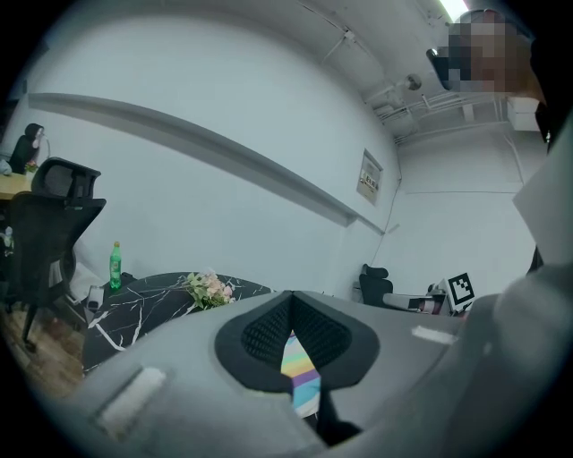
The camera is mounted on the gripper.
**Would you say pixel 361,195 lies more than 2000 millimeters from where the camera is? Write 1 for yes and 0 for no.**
0

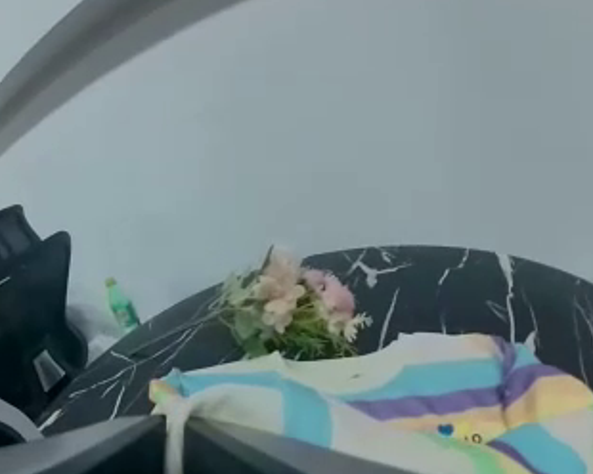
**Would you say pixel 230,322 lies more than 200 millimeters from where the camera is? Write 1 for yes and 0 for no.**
1

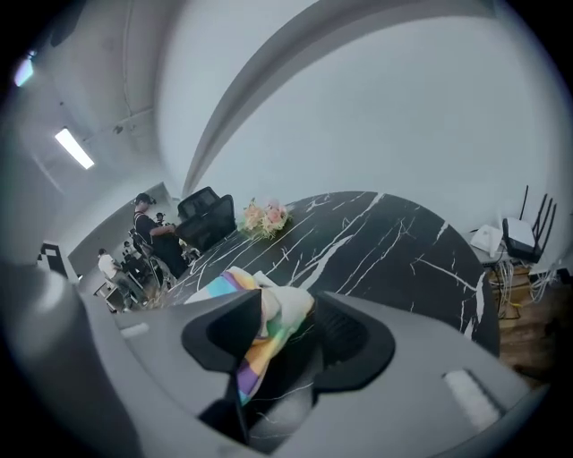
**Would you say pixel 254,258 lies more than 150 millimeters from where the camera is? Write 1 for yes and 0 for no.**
1

